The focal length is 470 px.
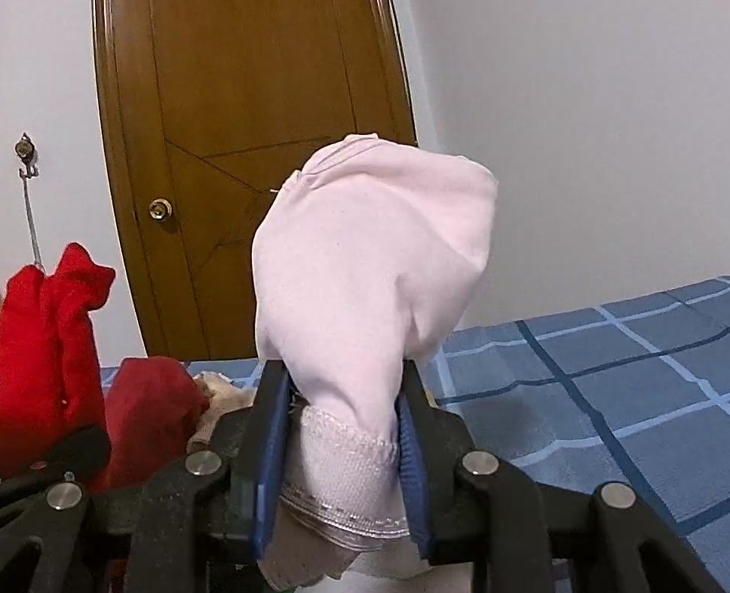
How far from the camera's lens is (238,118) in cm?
112.6

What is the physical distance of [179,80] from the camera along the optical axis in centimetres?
105.6

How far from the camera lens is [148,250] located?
112.4cm

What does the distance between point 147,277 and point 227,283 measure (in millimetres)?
220

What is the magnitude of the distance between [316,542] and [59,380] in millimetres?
122

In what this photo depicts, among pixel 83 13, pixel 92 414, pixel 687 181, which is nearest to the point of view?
pixel 92 414

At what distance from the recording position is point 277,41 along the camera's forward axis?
3.642 feet

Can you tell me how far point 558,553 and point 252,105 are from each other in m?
1.241

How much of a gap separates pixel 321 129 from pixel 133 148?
1.686 ft

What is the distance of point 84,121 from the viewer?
3.278ft

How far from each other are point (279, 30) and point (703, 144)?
1.073 m

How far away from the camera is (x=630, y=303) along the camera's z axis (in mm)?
495

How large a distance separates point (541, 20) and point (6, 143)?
4.426 ft

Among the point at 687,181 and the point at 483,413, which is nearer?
the point at 483,413

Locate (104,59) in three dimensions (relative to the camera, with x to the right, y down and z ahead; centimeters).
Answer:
(-69.4, -62.3, 97.7)

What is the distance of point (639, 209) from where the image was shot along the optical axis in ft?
2.150

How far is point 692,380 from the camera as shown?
0.301 m

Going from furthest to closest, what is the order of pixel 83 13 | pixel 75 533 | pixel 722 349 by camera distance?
1. pixel 83 13
2. pixel 722 349
3. pixel 75 533

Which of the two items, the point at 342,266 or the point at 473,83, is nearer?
the point at 342,266

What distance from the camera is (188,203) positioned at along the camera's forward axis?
1132 mm

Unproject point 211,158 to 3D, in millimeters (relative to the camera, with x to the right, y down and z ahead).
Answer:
(-400, -358, 1126)

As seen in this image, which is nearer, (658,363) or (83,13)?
(658,363)

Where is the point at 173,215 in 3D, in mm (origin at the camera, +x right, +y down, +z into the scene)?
(-501, -207, 1127)
